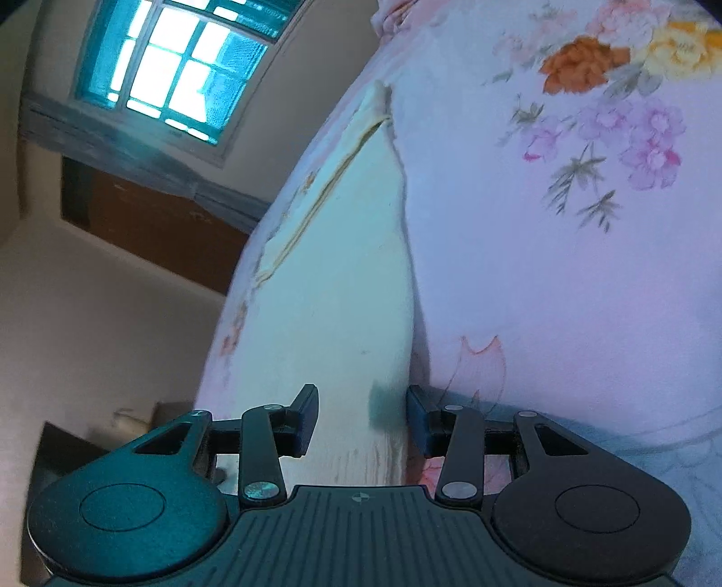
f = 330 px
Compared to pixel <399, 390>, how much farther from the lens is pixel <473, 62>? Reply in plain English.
Depth difference is 8.8 cm.
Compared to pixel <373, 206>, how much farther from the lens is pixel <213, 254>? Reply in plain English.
Depth difference is 217.4 cm.
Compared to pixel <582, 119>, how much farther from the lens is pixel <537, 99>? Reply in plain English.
Depth difference is 3.6 cm.
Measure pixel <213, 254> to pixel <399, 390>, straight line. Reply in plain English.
About 265.7 cm apart.
